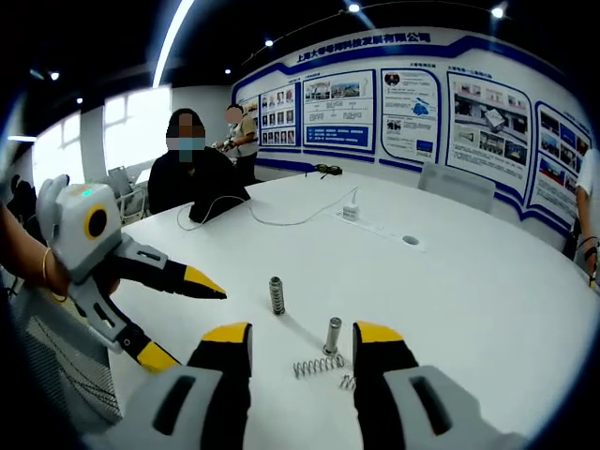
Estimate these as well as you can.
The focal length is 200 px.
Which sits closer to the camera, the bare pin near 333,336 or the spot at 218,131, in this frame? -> the bare pin near 333,336
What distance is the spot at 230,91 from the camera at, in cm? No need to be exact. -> 378 cm
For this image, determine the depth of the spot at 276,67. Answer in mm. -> 2552 mm
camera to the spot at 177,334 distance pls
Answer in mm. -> 195 mm
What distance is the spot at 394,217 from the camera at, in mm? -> 536 mm
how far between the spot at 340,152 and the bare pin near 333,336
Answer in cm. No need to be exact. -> 259 cm
